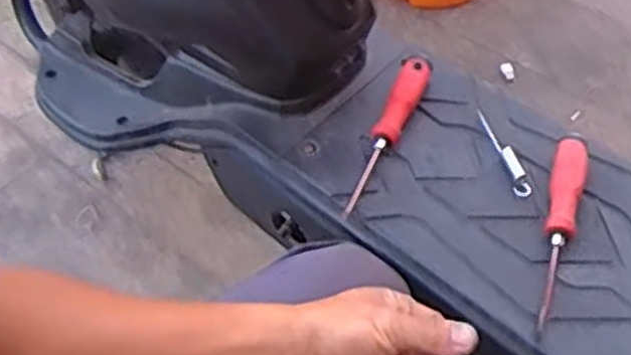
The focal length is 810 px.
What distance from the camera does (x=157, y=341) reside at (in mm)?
475

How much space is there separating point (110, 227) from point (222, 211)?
15.3 cm

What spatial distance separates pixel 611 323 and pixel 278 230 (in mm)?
347

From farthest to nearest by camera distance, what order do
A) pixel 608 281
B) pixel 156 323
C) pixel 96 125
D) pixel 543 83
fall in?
1. pixel 543 83
2. pixel 96 125
3. pixel 608 281
4. pixel 156 323

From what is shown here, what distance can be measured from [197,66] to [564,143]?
14.94 inches

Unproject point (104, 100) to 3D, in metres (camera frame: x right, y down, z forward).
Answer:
(-0.230, -0.085, 0.909)

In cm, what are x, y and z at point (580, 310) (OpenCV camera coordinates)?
(22.4, 11.3, 67.9)

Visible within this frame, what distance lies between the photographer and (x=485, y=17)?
135.5 centimetres

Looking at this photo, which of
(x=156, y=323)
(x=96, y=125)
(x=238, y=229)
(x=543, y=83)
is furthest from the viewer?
(x=543, y=83)

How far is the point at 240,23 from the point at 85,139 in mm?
266

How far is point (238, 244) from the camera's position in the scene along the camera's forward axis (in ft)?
3.726

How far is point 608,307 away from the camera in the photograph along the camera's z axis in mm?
680

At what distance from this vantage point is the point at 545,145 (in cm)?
77.6

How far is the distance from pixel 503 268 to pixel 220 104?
0.339m

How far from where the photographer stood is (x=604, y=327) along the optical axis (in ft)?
2.195

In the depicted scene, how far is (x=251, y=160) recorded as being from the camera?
84.8 cm

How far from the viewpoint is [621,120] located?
120.6 centimetres

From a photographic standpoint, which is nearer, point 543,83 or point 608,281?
point 608,281

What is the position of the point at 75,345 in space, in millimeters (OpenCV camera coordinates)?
(-129, 91, 461)

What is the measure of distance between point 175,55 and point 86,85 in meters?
0.123

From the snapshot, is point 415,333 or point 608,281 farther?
point 608,281

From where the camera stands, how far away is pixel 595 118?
3.997ft

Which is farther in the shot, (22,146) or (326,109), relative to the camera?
(22,146)
